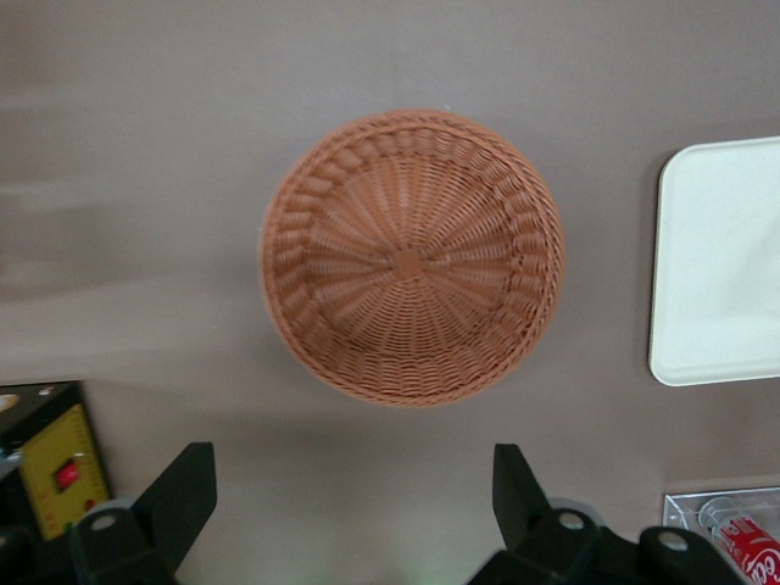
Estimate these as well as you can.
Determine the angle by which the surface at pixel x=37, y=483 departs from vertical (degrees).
2
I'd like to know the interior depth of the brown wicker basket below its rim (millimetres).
48
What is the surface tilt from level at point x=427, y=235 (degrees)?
1
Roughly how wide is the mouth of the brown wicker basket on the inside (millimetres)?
273
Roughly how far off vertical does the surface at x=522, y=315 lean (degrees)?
32
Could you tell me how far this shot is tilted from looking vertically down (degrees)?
16
